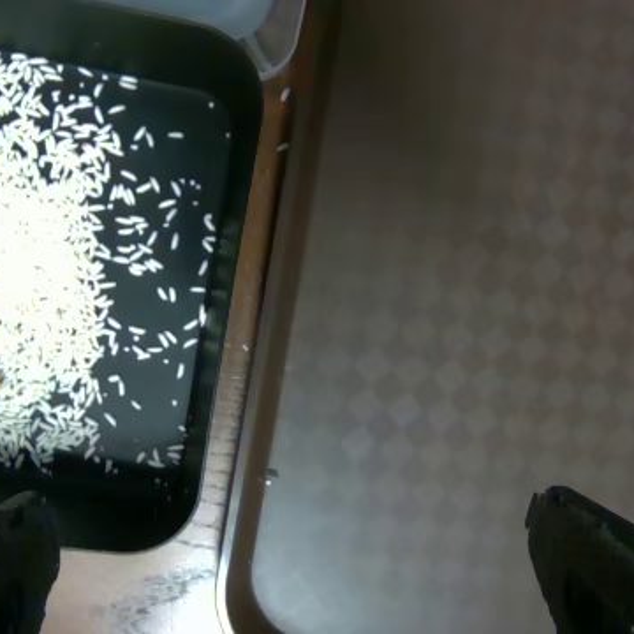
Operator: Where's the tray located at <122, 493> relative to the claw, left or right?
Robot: left
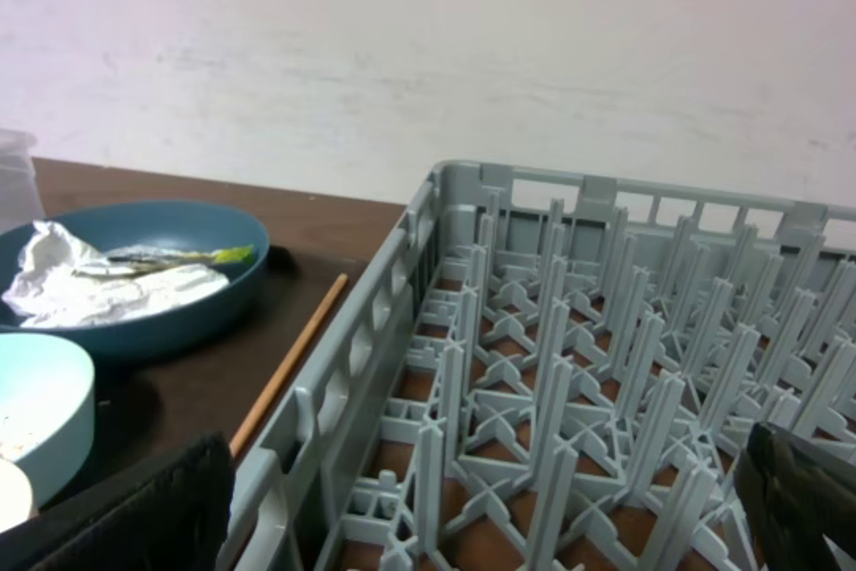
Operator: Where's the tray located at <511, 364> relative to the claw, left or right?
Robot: right
